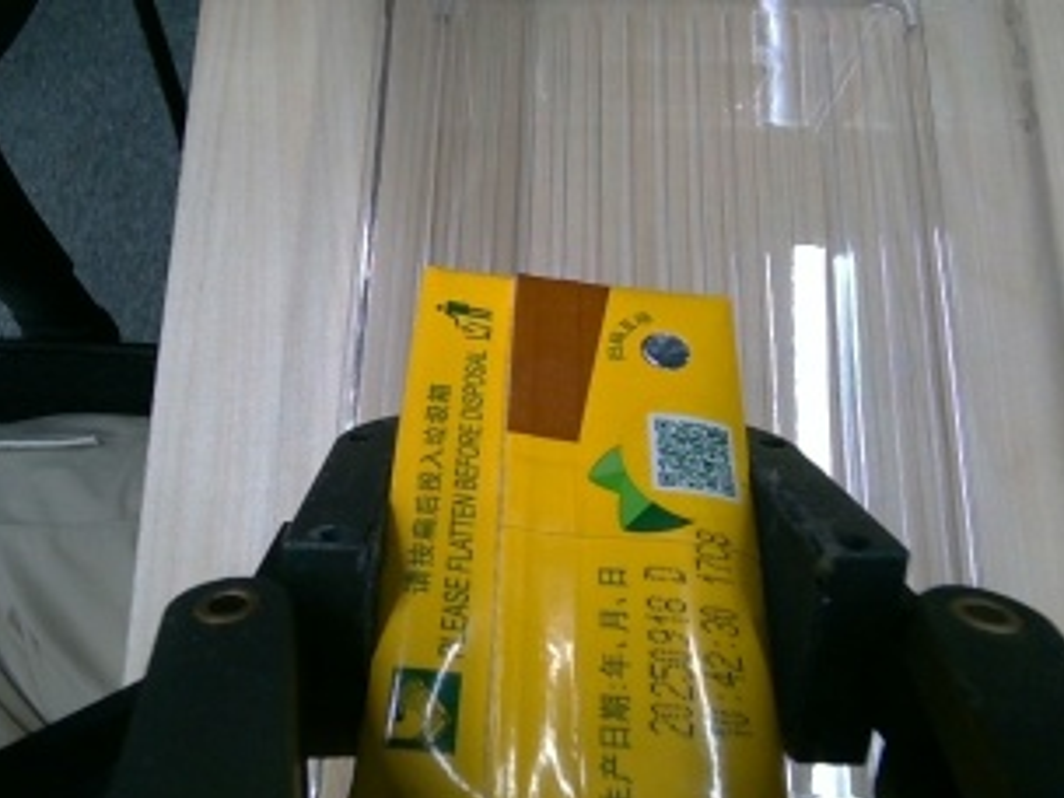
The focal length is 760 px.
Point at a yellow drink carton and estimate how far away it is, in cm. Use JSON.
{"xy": [565, 579], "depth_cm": 6.7}
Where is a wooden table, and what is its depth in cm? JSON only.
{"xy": [246, 225], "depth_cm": 23.1}
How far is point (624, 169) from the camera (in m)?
0.234
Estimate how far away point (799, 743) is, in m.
0.067
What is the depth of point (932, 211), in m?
0.228
